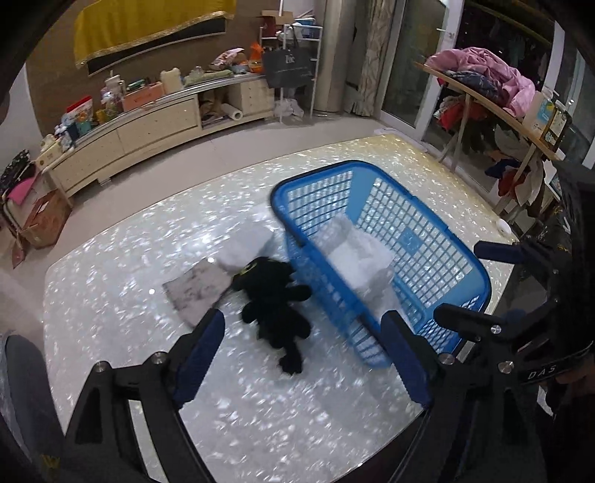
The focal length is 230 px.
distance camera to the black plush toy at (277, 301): 272 mm
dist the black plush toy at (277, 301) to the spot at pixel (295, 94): 2075 mm
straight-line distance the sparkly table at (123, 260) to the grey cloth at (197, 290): 187 mm
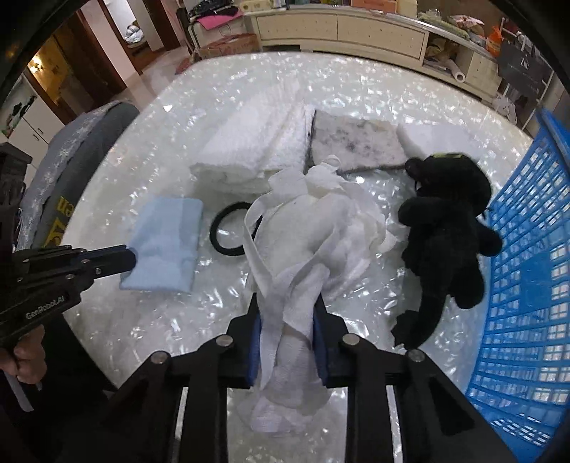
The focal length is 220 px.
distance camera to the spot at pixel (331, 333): 78 mm
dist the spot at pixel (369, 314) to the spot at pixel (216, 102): 333 mm
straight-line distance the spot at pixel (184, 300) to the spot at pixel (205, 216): 79 mm
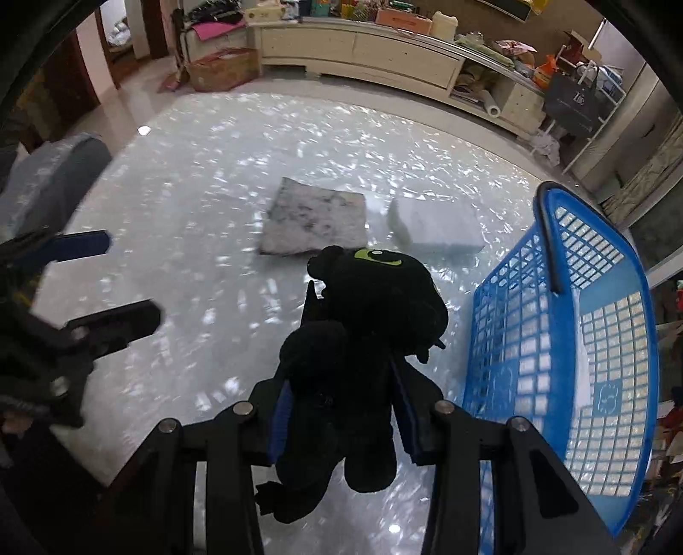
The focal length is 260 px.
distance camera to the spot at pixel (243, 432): 65 mm
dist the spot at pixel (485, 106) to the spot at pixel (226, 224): 1614 mm
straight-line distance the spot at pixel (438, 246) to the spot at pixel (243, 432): 201 mm
